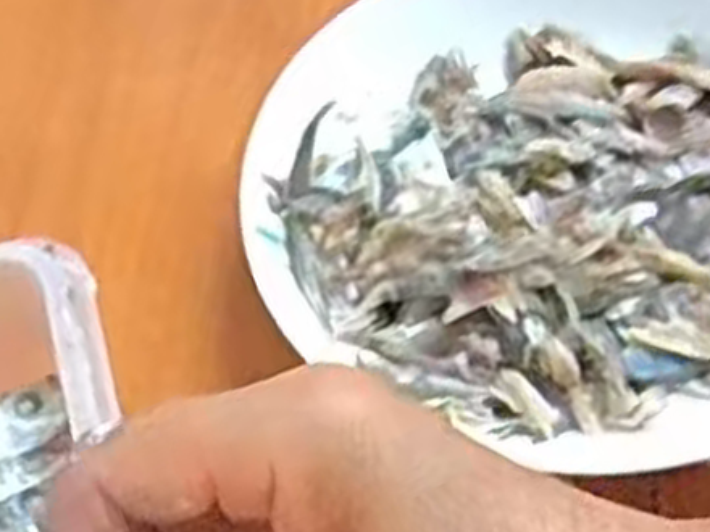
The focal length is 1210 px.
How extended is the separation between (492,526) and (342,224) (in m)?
0.174

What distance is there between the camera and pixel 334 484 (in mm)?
217

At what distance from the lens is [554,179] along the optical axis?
0.376 metres

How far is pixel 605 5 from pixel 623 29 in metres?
0.011

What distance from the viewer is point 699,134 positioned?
390 millimetres

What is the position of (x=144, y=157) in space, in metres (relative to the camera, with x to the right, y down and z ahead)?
(-0.074, -0.038, 0.438)

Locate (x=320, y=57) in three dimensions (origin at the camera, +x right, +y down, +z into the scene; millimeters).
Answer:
(-11, -69, 413)

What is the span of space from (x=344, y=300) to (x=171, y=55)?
15.3 cm

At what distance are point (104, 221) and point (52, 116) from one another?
0.058 metres

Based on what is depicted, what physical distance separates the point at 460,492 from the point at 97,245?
8.85 inches

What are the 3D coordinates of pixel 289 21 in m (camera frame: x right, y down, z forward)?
(-0.024, -0.092, 0.471)

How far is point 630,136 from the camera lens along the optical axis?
15.52 inches

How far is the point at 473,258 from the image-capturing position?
0.342 m

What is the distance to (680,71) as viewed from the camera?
39.8 centimetres

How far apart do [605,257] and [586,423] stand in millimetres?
55

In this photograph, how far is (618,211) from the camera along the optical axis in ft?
1.218

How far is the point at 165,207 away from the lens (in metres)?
0.422

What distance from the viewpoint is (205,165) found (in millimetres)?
434
